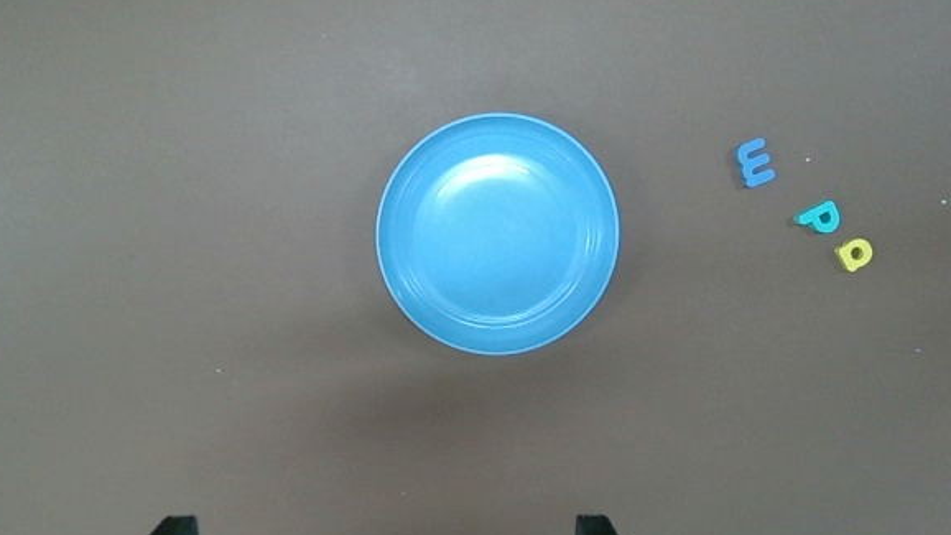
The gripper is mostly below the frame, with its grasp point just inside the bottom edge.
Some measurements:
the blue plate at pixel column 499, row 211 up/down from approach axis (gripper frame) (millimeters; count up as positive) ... 94
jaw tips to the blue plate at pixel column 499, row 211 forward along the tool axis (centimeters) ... 37.9
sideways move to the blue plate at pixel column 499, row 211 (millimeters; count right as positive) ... 68
